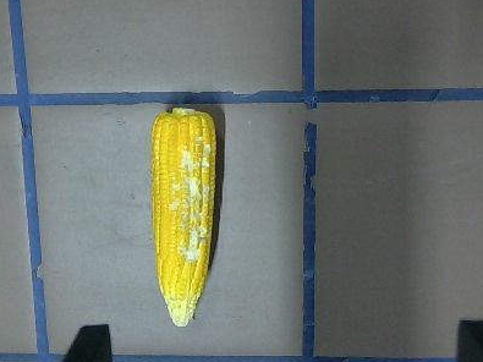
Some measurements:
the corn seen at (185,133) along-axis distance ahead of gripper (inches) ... 10.8
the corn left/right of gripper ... left
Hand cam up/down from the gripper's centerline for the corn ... up
